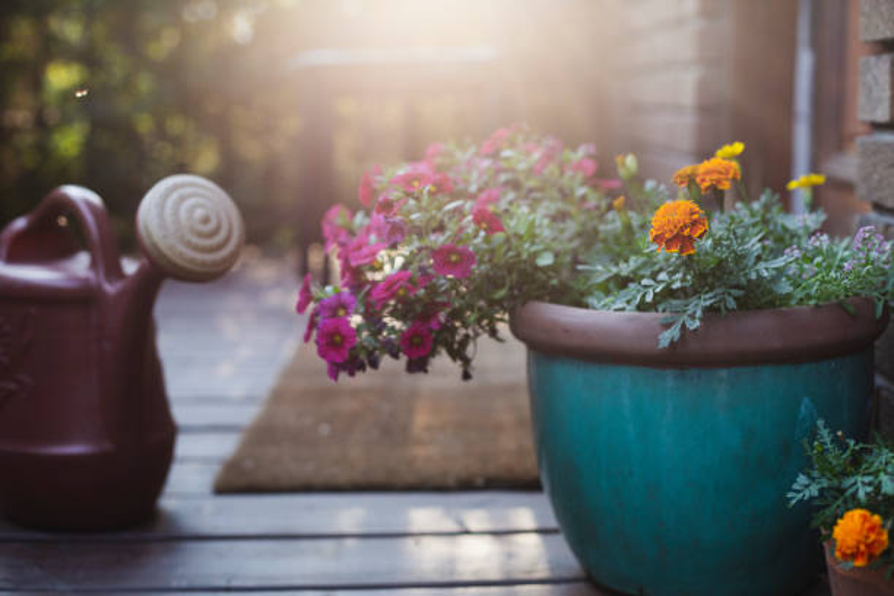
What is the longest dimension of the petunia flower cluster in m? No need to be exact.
It measures roughly 0.4 m.
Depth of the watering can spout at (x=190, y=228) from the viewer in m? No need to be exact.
The depth is 1.7 m.
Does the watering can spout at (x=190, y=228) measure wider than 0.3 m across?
No
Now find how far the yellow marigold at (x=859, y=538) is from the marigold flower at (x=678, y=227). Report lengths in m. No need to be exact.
Roughly 0.3 m.
